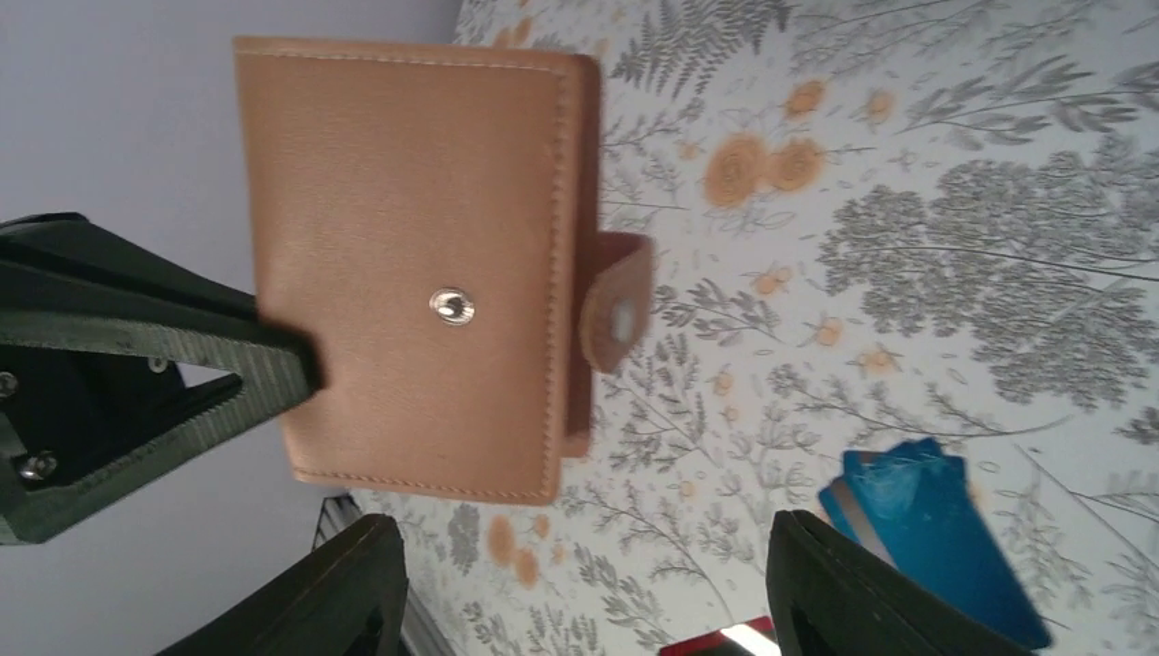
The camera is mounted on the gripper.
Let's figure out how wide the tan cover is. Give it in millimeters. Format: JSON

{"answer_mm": 90}

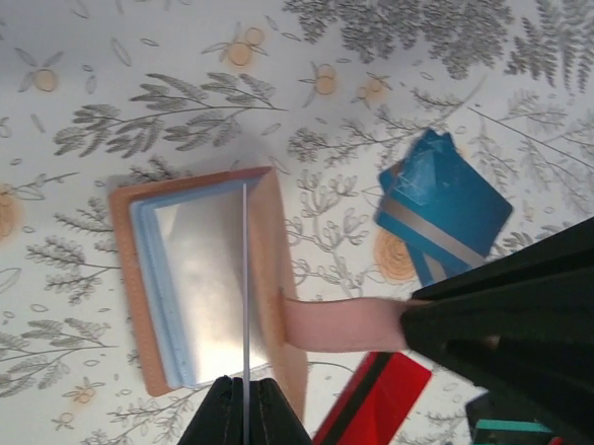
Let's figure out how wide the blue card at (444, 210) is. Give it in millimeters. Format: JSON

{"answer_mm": 59}

